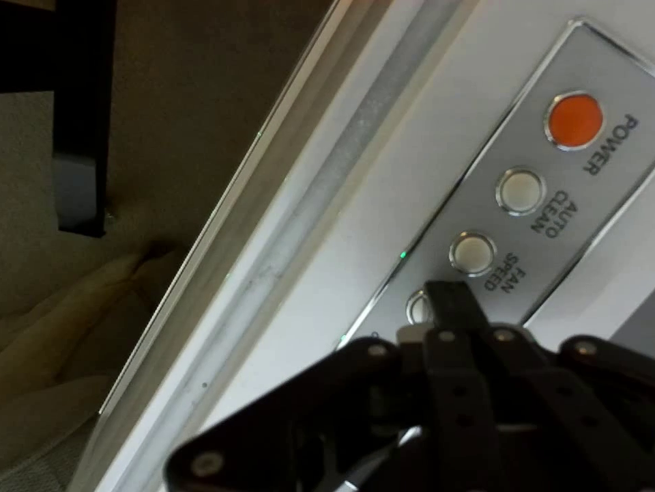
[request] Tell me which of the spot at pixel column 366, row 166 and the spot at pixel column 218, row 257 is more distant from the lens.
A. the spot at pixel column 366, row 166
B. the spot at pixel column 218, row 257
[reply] B
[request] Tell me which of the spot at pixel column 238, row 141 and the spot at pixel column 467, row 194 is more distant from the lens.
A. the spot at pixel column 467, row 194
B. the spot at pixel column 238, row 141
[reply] B
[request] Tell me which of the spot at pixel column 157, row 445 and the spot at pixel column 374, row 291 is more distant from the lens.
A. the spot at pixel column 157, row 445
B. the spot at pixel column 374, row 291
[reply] A
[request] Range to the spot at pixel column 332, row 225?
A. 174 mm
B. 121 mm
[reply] A
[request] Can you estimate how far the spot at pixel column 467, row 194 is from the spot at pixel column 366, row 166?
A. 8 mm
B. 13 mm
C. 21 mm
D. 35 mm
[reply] D
